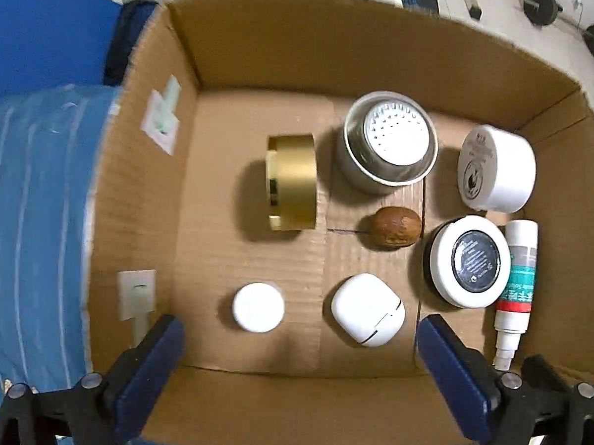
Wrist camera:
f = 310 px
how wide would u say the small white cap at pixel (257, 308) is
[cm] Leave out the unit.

3.1

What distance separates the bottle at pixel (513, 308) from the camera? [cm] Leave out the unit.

19.7

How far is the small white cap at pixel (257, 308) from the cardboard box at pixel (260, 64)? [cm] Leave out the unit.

17.4

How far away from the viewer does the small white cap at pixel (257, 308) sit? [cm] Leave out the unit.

17.5

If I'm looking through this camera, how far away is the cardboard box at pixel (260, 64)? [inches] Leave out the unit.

8.1

